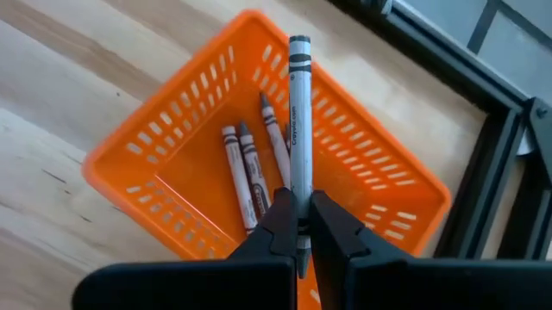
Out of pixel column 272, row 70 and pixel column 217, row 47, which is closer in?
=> pixel column 217, row 47
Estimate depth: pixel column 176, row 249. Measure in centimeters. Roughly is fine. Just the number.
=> 12
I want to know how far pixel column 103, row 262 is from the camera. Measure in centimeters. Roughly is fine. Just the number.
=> 16
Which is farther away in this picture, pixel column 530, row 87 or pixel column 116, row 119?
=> pixel column 530, row 87
